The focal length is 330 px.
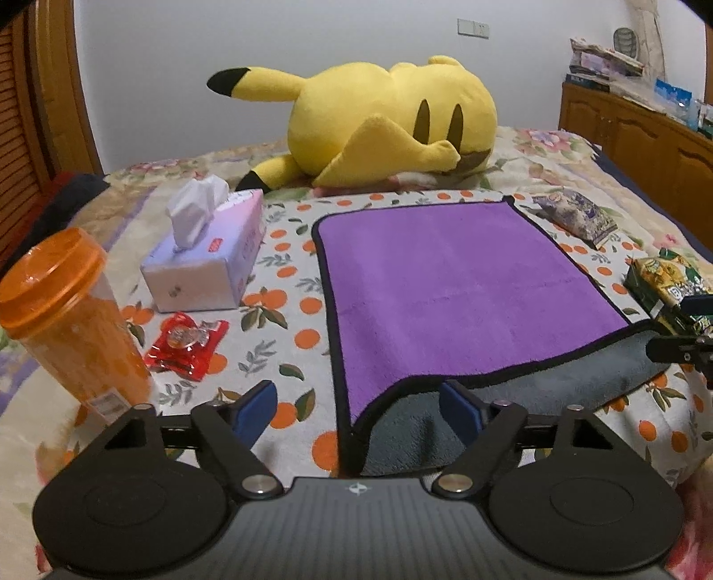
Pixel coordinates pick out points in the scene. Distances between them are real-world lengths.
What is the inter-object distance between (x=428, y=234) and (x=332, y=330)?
0.183 metres

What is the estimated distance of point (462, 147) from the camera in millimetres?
514

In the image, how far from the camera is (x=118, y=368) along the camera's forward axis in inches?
6.57

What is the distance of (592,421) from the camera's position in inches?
3.02

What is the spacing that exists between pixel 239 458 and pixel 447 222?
38.6 cm

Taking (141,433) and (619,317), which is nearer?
(141,433)

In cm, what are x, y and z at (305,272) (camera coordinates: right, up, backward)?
(-5.5, 3.7, -33.0)

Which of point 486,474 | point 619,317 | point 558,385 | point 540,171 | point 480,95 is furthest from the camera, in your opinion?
point 540,171

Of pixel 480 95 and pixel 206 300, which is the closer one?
pixel 206 300

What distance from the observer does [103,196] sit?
535mm

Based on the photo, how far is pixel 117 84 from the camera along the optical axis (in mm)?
1016

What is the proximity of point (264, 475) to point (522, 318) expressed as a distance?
0.872 ft

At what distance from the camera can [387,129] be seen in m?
0.417

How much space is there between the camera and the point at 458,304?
285mm

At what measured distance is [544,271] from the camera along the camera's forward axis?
1.052 feet

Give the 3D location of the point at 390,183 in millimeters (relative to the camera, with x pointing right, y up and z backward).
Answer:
(51, 213, -533)

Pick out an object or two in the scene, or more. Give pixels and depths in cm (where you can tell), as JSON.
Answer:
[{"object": "wooden cabinet", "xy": [646, 130]}, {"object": "tissue box", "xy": [205, 254], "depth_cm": 25.9}, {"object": "yellow plush", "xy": [383, 125], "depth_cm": 41.2}, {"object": "grey underside", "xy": [535, 402], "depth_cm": 19.1}, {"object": "red wrapper", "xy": [187, 339], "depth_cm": 24.4}, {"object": "orange bottle", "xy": [67, 312]}]

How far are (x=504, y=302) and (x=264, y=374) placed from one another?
0.711ft
